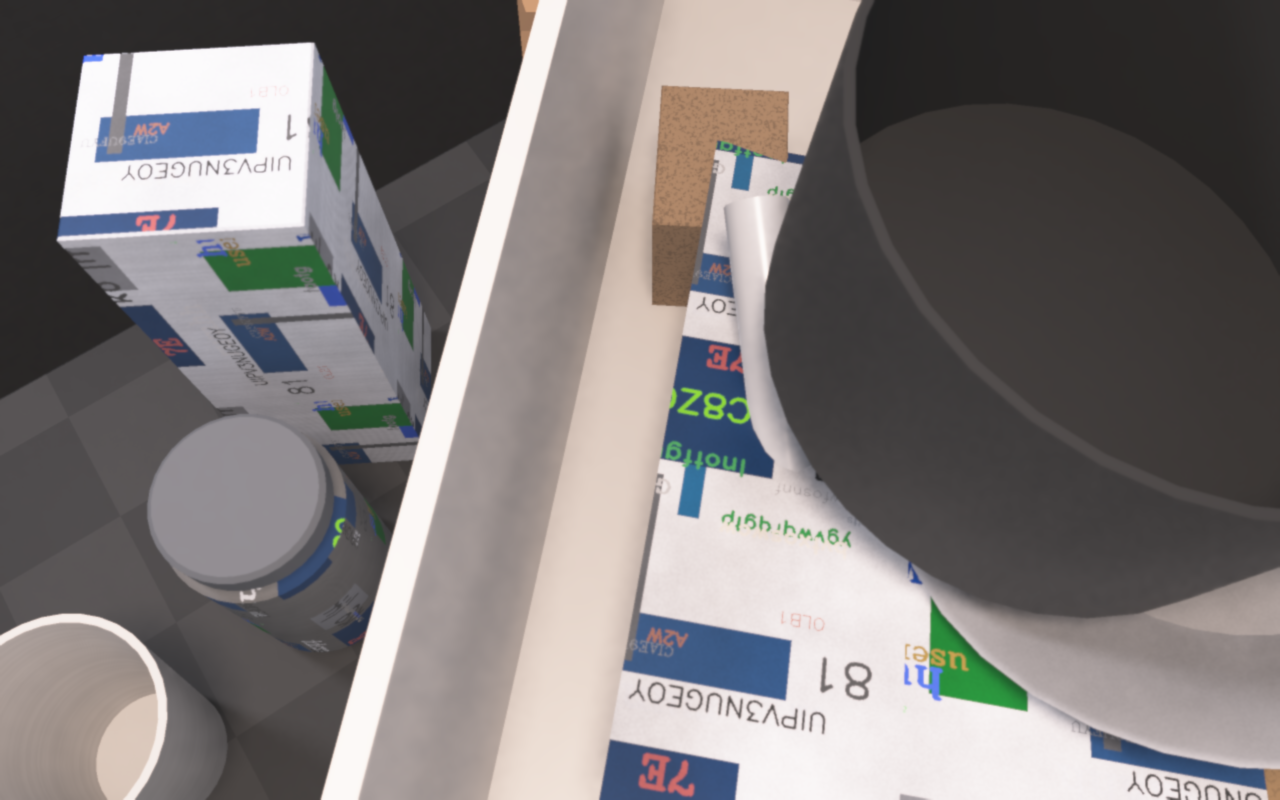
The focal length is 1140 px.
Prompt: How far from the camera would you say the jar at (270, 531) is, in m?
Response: 0.394 meters

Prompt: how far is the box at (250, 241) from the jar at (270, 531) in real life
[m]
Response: 0.105 meters

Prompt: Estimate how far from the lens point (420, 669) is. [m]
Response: 0.316 meters

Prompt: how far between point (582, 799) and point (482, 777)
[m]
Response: 0.048 meters

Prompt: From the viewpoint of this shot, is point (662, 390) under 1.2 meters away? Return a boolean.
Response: true

